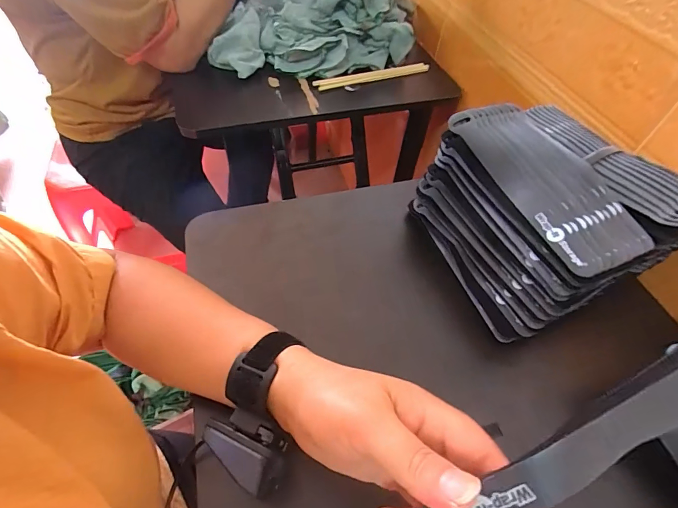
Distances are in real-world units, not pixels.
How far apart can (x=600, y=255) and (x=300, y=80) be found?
52.7cm

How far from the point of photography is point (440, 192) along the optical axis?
1.356 feet

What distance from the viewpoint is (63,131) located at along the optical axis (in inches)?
27.34

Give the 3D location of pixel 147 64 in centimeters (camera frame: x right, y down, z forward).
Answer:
(-31.0, -30.7, 59.1)

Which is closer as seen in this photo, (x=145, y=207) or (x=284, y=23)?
(x=284, y=23)

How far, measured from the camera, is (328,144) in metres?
1.526

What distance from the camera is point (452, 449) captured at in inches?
7.53

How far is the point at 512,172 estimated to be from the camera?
0.344 m

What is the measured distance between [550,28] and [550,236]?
336 mm

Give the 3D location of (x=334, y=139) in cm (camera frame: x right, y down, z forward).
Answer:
(-2.0, -47.1, 150.2)

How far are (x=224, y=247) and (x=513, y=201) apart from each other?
1.044 ft

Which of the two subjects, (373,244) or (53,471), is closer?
(53,471)

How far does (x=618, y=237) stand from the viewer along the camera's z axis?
30.6 cm

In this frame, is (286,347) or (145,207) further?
(145,207)

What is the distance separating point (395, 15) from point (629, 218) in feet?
1.738

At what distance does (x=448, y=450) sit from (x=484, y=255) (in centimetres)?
24.1

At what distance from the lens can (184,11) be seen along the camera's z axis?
0.652 metres

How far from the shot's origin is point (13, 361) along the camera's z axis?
0.199 meters

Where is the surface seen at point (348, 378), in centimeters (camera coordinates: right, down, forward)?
(0.6, 7.4, 21.8)

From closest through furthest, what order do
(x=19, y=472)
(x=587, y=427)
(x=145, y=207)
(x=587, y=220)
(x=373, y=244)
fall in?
(x=587, y=427) < (x=19, y=472) < (x=587, y=220) < (x=373, y=244) < (x=145, y=207)

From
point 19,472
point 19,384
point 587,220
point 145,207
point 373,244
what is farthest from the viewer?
point 145,207

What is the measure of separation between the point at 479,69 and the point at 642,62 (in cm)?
32.0

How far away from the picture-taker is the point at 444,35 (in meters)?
0.694
